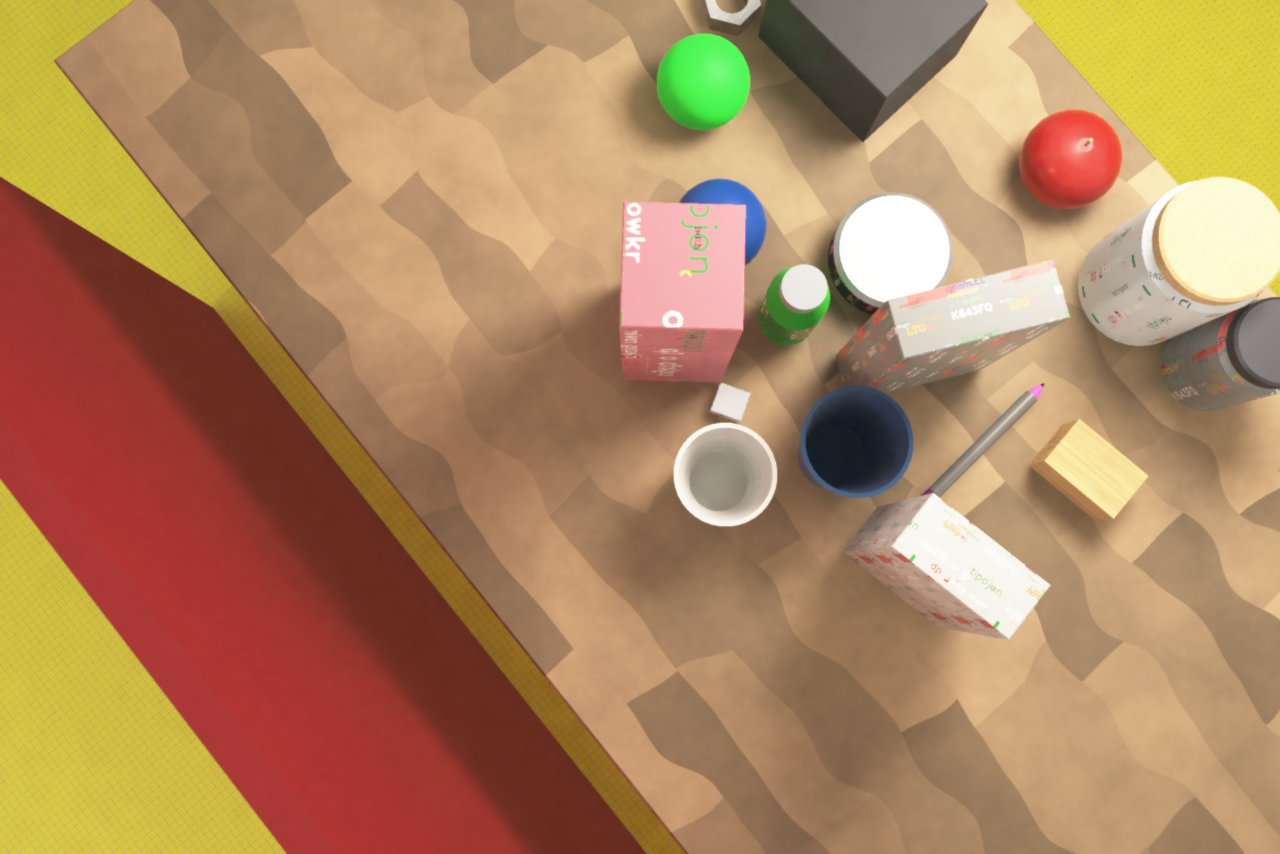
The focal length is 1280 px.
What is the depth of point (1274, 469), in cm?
92.1
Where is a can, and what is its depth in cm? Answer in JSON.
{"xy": [889, 250], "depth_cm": 90.2}
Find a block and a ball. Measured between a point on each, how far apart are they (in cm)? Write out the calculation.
Block: at (1088, 470), depth ≈ 88.4 cm
Ball: at (703, 82), depth ≈ 88.5 cm
Gap across the image ≈ 37.8 cm
Depth gap = 88.5 − 88.4 = 0.1 cm
Total distance = √(gap across the image² + depth gap²) = √(37.8² + 0.1²) = 37.8 cm
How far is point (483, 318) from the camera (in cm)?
93.2
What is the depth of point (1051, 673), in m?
0.904
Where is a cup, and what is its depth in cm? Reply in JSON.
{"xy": [725, 474], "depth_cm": 91.5}
